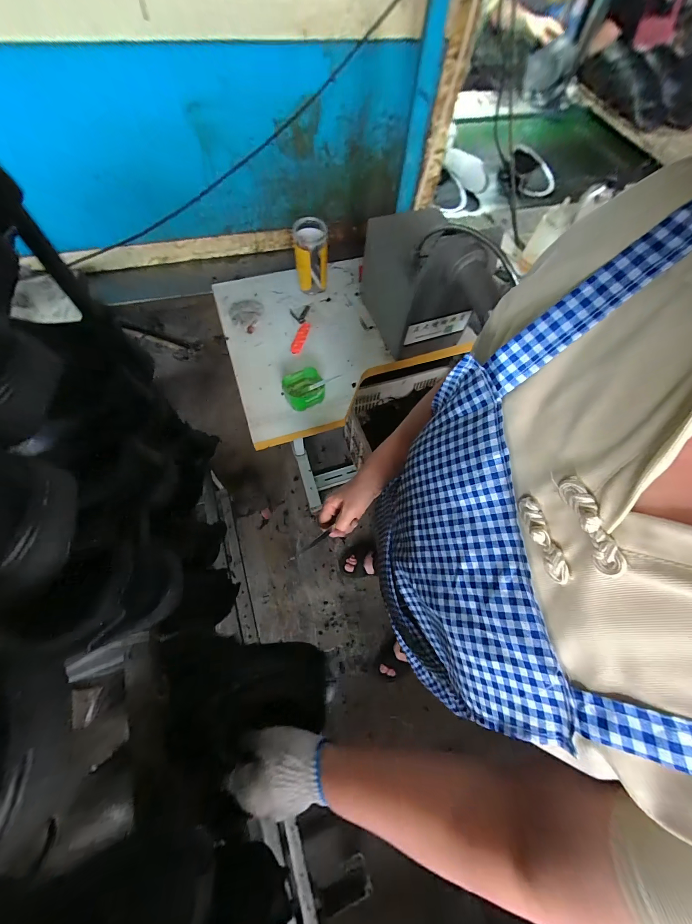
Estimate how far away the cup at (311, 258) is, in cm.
87.2
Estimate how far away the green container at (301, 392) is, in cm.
77.3
